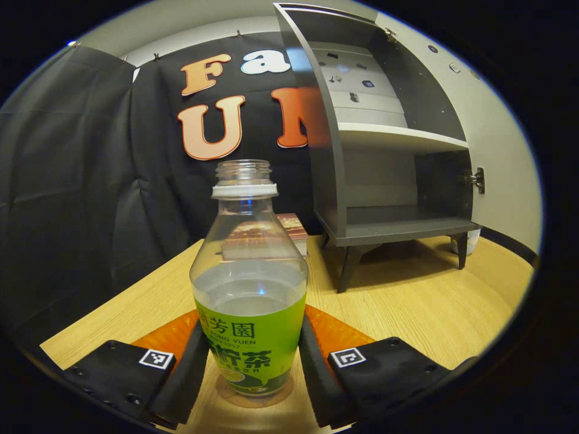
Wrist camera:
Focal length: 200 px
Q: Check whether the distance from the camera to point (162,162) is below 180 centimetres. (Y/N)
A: Y
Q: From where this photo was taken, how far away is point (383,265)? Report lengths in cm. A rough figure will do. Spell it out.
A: forty-three centimetres
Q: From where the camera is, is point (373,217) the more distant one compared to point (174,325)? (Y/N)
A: Y
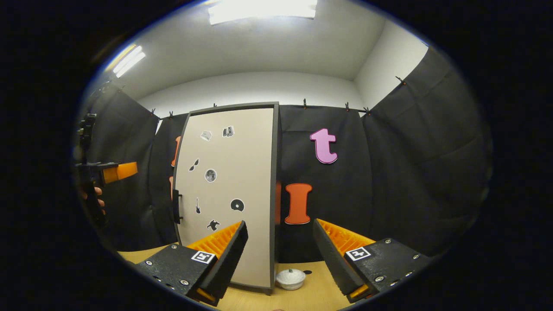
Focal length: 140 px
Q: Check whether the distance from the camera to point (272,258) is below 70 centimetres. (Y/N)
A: Y
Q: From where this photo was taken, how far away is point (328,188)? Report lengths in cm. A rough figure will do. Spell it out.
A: eighty-nine centimetres
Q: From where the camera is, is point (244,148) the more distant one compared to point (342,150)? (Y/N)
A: N
